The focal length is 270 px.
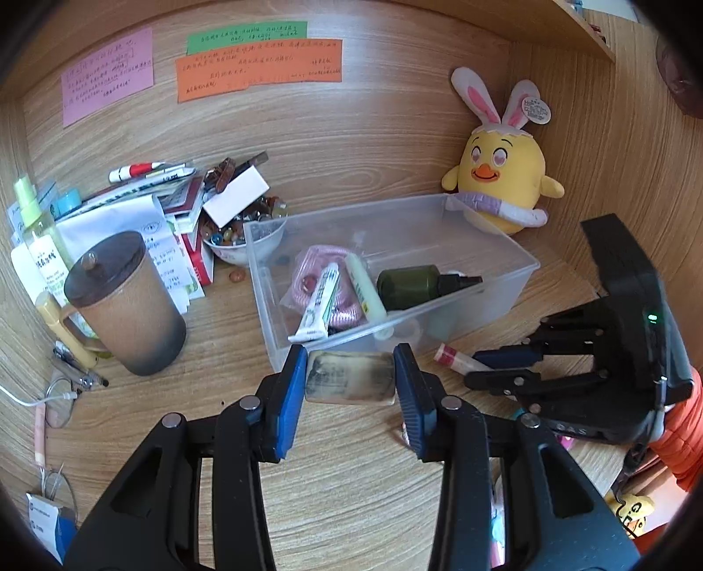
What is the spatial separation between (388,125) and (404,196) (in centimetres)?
12.9

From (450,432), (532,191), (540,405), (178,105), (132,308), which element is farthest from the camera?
(532,191)

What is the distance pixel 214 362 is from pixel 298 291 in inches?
4.24

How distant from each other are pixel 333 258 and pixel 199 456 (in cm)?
22.2

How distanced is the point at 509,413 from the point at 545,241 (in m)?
0.345

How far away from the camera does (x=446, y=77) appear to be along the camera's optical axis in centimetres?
31.1

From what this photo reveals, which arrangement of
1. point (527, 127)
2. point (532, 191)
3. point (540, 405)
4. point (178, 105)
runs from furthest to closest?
1. point (527, 127)
2. point (532, 191)
3. point (178, 105)
4. point (540, 405)

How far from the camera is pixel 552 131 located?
29.2 cm

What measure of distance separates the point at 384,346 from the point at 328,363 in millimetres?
83

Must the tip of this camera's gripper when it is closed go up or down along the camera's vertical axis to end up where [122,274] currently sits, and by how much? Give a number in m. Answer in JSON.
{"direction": "up", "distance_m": 0.042}

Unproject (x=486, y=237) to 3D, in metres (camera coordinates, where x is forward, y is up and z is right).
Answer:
(0.282, 0.054, 0.156)

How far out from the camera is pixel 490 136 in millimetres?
315

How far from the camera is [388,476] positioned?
154 millimetres

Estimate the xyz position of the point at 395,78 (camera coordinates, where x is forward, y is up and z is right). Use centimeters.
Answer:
(29.6, 28.9, 6.1)

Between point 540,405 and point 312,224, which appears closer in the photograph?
point 540,405

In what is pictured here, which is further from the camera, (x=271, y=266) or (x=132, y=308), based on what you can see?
(x=271, y=266)

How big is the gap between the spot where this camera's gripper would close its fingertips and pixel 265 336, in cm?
5.5

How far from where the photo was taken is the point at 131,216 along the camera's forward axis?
169 mm

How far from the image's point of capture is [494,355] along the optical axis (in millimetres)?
185

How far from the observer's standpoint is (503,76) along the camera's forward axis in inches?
12.61

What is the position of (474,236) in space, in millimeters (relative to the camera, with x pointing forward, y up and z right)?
(300, 58, 149)

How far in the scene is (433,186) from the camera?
1.450ft

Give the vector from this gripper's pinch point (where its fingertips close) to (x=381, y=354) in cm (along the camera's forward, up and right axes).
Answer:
(-1.4, 0.3, 1.3)

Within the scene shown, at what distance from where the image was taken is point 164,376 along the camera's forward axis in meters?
0.200

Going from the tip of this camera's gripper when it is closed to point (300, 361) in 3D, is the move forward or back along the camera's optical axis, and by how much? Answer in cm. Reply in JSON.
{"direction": "back", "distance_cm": 2.7}

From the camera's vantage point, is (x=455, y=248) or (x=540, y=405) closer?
(x=540, y=405)

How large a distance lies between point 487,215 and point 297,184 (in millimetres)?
273
